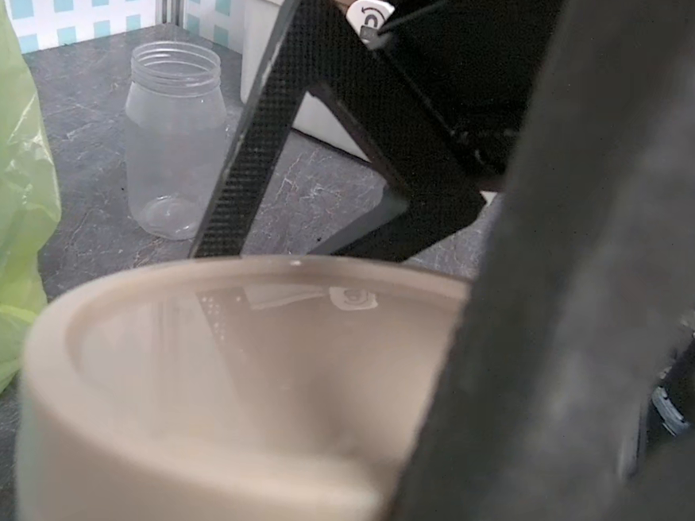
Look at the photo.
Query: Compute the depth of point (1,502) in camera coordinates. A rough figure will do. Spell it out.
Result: Twenty-four centimetres
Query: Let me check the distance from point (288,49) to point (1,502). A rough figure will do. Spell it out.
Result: Twenty-five centimetres
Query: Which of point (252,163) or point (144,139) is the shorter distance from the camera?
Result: Point (252,163)
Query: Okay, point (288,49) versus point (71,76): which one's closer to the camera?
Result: Point (288,49)
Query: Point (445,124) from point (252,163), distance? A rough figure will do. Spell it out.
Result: Five centimetres
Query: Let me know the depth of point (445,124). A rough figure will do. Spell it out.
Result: Fourteen centimetres
